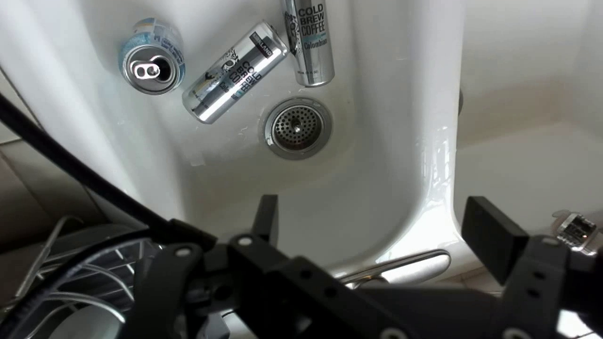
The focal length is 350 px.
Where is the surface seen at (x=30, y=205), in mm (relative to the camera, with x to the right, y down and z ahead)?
(-258, 33, 327)

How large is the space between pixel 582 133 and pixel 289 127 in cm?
59.4

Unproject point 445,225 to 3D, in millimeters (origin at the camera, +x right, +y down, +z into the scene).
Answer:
(196, 75, 477)

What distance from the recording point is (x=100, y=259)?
31.3cm

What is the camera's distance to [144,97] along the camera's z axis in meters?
0.465

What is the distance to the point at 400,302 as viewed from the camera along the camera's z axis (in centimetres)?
9.0

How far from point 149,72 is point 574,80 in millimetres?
778

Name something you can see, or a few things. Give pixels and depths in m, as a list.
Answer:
- bottle (574,231): 0.326 m

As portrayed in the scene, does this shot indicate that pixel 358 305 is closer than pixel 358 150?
Yes

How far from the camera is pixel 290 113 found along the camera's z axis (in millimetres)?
563

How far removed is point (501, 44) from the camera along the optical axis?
633 mm

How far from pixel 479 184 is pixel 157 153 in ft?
1.852

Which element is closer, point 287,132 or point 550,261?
point 550,261

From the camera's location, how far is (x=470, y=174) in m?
0.676

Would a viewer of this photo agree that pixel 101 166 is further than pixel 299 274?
Yes

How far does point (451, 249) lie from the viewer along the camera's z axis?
1.650 feet

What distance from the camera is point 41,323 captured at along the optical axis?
1.056ft

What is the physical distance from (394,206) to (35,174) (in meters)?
0.409
